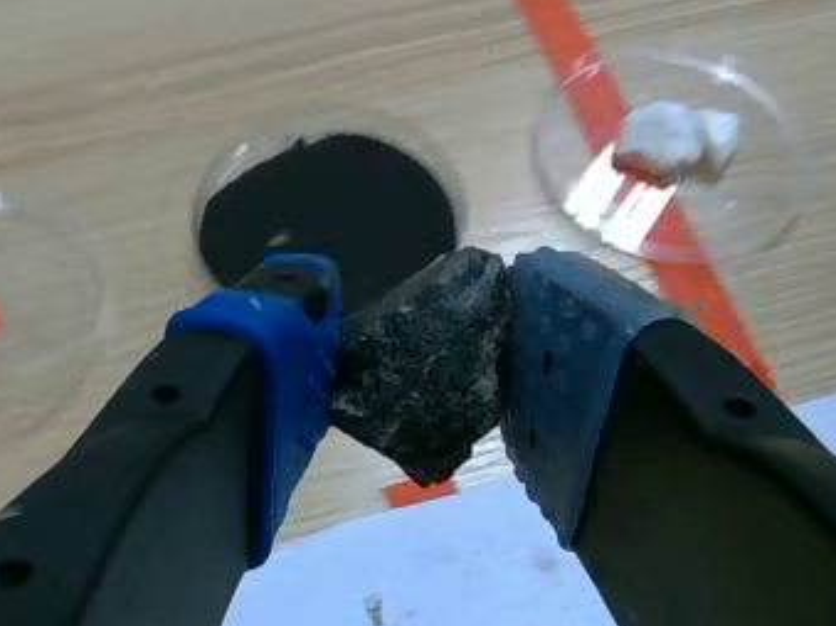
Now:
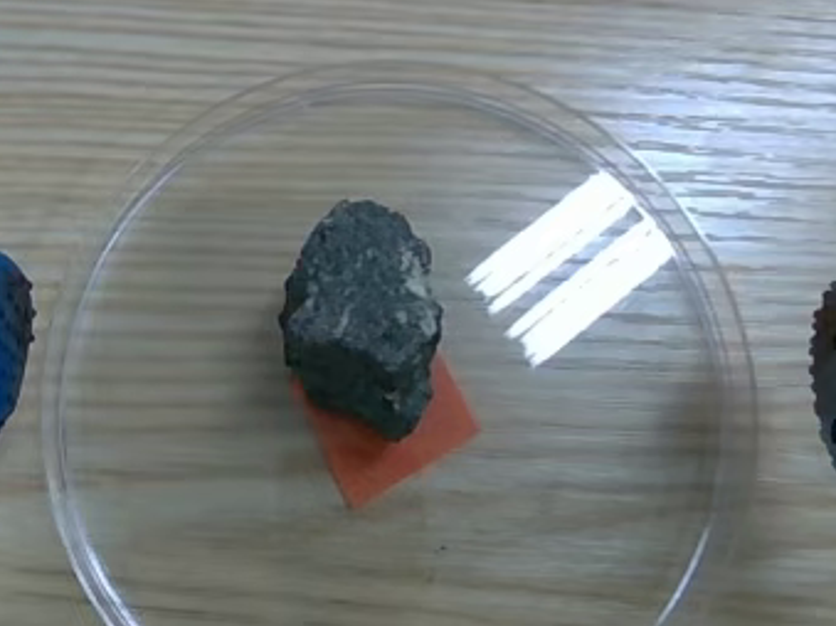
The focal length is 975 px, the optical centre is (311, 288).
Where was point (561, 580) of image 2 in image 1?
[41, 361]
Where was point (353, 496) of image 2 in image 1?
out of view
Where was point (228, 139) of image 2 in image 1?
out of view
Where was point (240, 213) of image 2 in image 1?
out of view
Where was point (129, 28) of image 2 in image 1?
out of view
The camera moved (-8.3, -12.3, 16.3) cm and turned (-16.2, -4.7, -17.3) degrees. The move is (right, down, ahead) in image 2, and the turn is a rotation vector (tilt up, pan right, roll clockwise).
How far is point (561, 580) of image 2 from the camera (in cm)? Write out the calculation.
Match in image 1: (41, 361)
Lens distortion: small
Without the rotation = (41, 361) rotated by (16.2, 4.7, 17.3) degrees = (150, 14)
Disparity in y = 14 − 580 = -566 px
Pixels from centre = 14 − 288 = -274 px
Depth = (focal length × move down − pixels from centre × move ahead) / disparity = (975 × (-12.3) − (-274) × 16.3) / (-566) = (-11992.5 − (-4466.2)) / (-566) = -7526.3 / (-566) = 13.3 cm
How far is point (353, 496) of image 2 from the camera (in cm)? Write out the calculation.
Match in image 1: out of view, so can't triangulate
Estimated depth ≈ 13.4 cm
